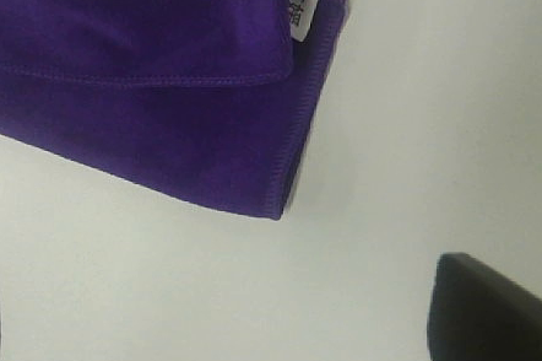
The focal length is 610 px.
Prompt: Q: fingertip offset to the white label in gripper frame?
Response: 0.045 m right, 0.028 m up and 0.189 m forward from the fingertips.

